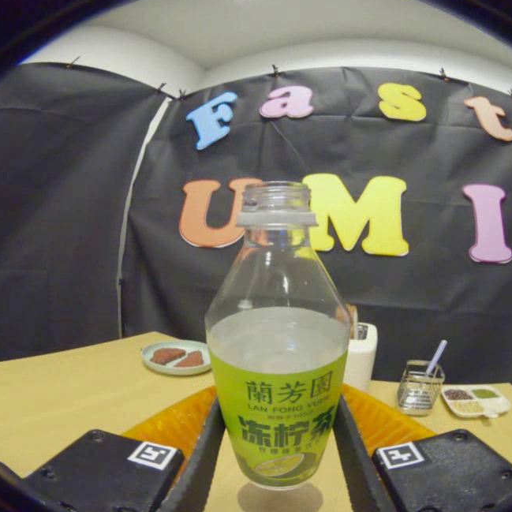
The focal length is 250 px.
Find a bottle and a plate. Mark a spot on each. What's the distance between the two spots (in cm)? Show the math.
Bottle: pixel (276, 319), depth ≈ 9.3 cm
Plate: pixel (188, 345), depth ≈ 63.9 cm
Offset in the image plane ≈ 30.4 cm
Depth offset = 63.9 - 9.3 = 54.6 cm
Straight-line distance = sqrt(offset in the image plane^2 + depth offset^2) = sqrt(30.4^2 + 54.6^2) = 62.5 cm
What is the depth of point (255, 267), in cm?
10.1
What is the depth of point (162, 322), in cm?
91.1
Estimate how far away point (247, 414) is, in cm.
9.8
